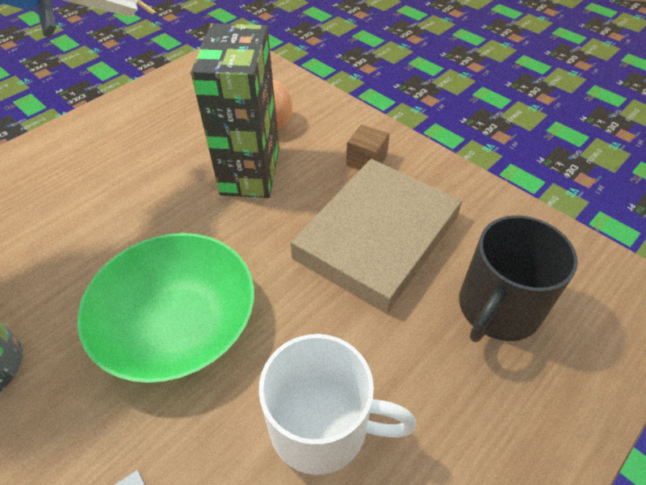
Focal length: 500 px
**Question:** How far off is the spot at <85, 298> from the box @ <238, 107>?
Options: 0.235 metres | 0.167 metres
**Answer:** 0.235 metres

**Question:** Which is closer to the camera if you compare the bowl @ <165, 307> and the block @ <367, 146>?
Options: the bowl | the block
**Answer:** the bowl

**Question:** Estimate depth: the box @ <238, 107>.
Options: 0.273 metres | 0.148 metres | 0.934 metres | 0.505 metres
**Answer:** 0.505 metres

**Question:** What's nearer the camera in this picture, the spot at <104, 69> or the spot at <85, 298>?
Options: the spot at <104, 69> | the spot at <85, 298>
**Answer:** the spot at <85, 298>

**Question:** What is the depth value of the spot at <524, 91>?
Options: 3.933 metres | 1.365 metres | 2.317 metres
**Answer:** 2.317 metres

